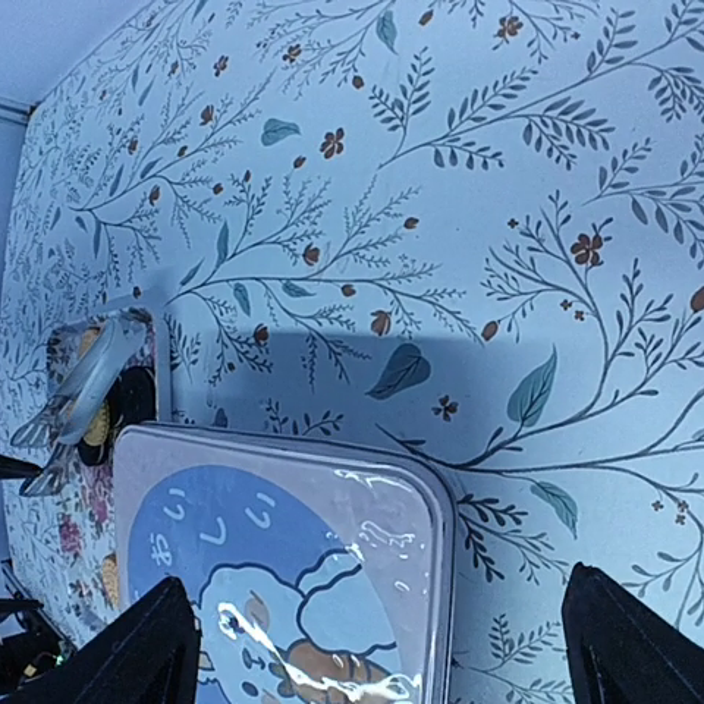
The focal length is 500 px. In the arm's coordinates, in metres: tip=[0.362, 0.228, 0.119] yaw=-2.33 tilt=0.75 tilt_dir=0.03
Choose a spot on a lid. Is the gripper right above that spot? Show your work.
Lid: at (308, 549)
Spot straight below the gripper: (534, 492)
Error right in the picture ≈ -0.065 m
Error up in the picture ≈ -0.015 m
Picture right, in the arm's axes = (cos(yaw), sin(yaw)) = (cos(-2.33), sin(-2.33)) = (-0.688, -0.725)
Picture up, in the arm's axes = (-sin(yaw), cos(yaw)) = (0.725, -0.688)
Move = error right × picture right + error up × picture up = -0.065 × (-0.688, -0.725) + (-0.015) × (0.725, -0.688) = (0.034, 0.057) m
New position = tip + move = (0.362, 0.228) + (0.034, 0.057) = (0.396, 0.285) m
Length of the move = √(0.034² + 0.057²) = 0.066 m
Lined up (within 0.02 m)? 0.066 ≥ 0.02, so no
